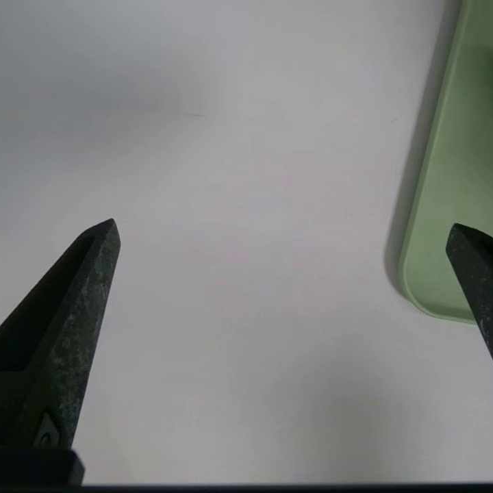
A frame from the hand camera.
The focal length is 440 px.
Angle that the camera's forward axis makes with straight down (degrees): 9 deg
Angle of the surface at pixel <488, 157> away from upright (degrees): 90 deg
